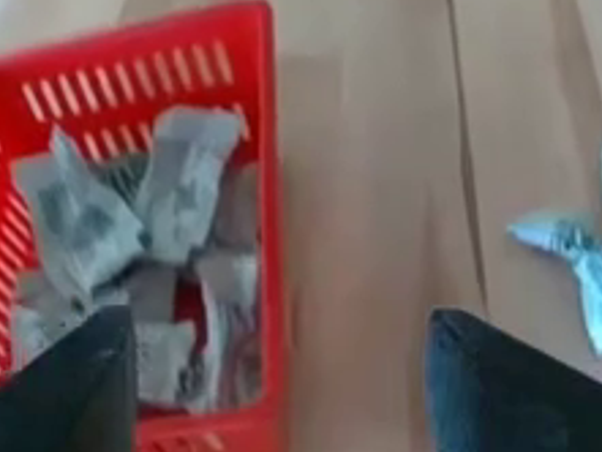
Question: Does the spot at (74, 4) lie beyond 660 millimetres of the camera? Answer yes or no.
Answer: no

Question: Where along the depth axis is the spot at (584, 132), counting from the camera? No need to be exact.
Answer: around 292 millimetres

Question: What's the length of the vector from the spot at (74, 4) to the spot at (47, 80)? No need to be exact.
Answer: around 127 millimetres

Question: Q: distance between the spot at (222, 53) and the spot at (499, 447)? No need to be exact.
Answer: around 222 millimetres

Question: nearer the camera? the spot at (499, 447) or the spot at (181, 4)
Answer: the spot at (499, 447)

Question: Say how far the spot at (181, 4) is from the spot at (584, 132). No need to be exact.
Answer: around 187 millimetres

